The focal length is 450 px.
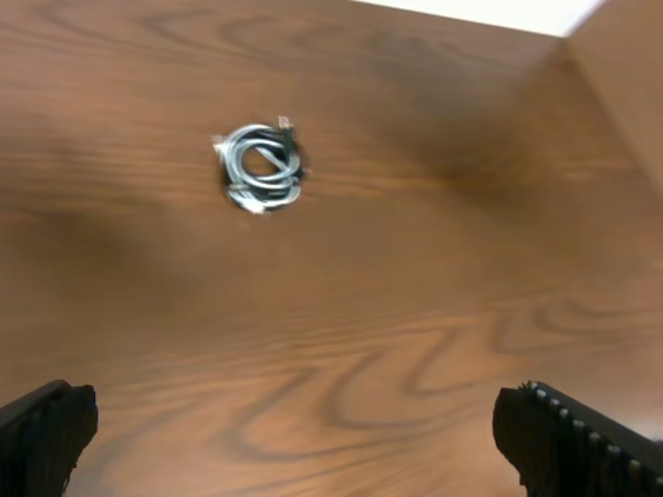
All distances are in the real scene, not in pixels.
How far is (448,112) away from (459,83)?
0.08m

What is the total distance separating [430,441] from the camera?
1.479ft

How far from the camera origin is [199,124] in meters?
0.48

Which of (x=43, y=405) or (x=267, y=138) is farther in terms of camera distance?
(x=267, y=138)

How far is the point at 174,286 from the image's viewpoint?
15.58 inches

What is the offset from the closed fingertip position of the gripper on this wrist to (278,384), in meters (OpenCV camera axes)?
(-0.041, 0.089, 0.309)

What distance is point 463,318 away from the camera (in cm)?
53.7

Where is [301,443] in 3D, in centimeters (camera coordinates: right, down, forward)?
(-2.7, 17.1, 39.2)

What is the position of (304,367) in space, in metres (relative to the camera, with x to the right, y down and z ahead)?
(-0.026, 0.112, 0.421)

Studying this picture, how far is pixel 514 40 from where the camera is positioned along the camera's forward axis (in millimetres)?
899

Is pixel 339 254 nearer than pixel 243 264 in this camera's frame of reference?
No

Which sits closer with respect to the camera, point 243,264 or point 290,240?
point 243,264

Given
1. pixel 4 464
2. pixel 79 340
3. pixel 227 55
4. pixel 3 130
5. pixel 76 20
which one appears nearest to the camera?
pixel 4 464

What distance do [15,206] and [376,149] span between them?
40.9 cm

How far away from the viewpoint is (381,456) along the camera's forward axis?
422 mm

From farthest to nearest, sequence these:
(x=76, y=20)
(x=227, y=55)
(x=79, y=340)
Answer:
(x=227, y=55)
(x=76, y=20)
(x=79, y=340)

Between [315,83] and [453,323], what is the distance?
1.147 ft

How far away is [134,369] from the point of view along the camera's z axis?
353 mm

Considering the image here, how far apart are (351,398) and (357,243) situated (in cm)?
16.9

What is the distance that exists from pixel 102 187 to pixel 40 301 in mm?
119

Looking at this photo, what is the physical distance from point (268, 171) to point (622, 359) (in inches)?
21.32

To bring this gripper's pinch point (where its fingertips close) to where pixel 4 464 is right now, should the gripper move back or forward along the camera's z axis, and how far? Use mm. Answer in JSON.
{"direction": "back", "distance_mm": 25}

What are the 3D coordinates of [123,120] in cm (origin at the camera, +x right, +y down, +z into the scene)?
(-21.1, -13.0, 44.0)

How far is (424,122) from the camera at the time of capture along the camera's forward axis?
66.1cm

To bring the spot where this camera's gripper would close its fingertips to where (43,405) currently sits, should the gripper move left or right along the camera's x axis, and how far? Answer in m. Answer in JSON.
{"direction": "left", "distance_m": 0.046}

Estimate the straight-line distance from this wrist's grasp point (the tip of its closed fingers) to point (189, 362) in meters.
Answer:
0.31

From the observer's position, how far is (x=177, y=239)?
416 millimetres
